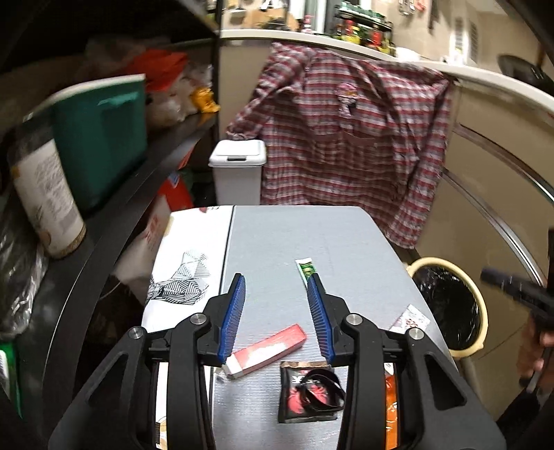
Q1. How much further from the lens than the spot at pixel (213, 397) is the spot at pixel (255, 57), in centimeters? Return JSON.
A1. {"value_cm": 45.2}

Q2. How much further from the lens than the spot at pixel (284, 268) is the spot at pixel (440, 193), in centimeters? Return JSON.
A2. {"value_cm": 21.8}

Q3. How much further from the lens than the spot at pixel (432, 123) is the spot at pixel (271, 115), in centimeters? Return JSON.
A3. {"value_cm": 22.9}

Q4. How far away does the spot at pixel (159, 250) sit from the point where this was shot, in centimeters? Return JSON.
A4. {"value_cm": 36.4}

